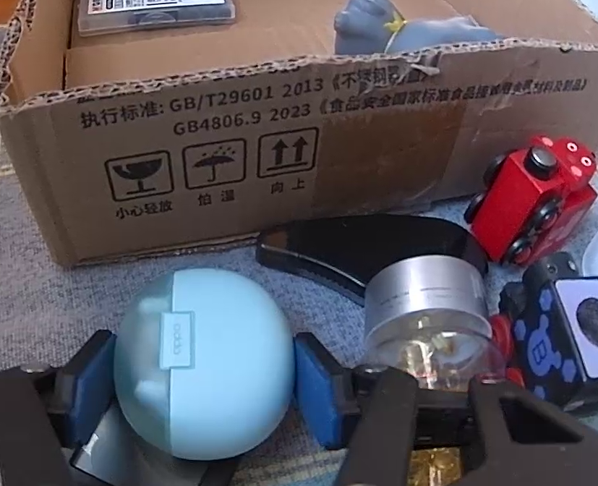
Depth reading at the spot at (351, 148)? Measure in cm. Number only.
18.1
Could you estimate how far the spot at (392, 176) is from the camera? Measure in cm. Number only.
19.9
Which of the spot at (176, 212) and the spot at (238, 55) is at the greater distance from the camera?
spot at (238, 55)
depth from camera for the spot at (225, 314)
Measure in cm. Number only.
14.0
